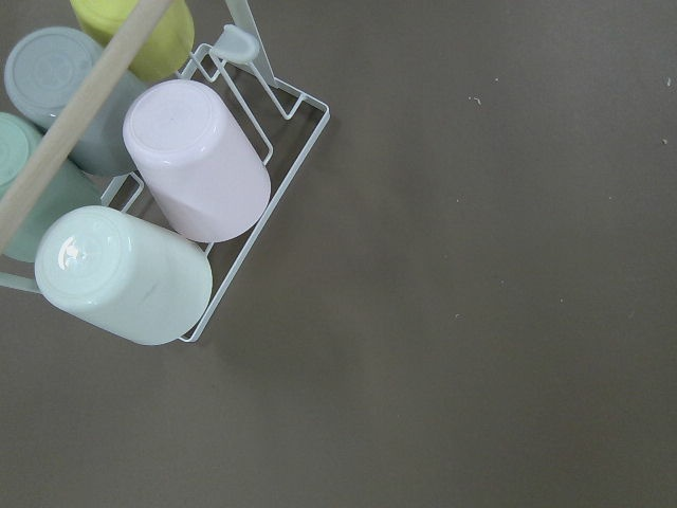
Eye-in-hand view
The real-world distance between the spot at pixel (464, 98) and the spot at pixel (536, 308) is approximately 183 mm.
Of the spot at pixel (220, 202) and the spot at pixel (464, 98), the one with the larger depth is the spot at pixel (464, 98).
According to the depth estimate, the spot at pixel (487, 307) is 385 mm from the camera.
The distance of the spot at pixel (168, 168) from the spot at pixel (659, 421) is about 385 mm.
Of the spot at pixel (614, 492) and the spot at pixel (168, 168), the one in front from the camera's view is the spot at pixel (168, 168).
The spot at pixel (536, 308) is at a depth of 383 mm.
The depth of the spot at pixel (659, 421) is 365 mm.
